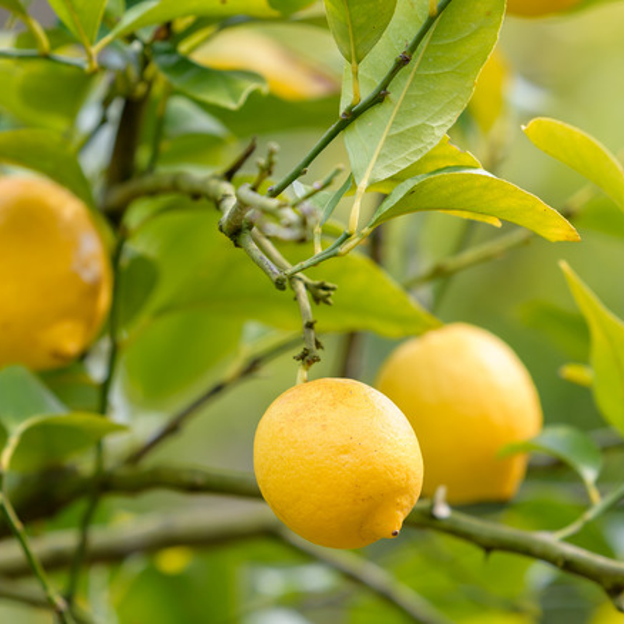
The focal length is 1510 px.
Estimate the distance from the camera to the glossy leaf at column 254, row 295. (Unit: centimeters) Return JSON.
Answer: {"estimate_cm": 54.6}
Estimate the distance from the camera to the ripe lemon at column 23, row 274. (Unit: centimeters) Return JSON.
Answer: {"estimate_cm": 51.9}
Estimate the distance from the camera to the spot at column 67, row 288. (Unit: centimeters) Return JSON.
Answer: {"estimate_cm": 52.4}
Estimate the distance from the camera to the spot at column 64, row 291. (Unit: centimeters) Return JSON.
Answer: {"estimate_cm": 52.3}
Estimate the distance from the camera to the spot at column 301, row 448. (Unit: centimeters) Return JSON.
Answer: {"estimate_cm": 40.2}
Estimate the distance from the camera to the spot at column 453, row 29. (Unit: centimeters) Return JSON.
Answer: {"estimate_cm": 42.8}
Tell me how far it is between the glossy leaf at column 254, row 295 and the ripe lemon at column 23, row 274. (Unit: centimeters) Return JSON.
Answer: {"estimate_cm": 8.4}
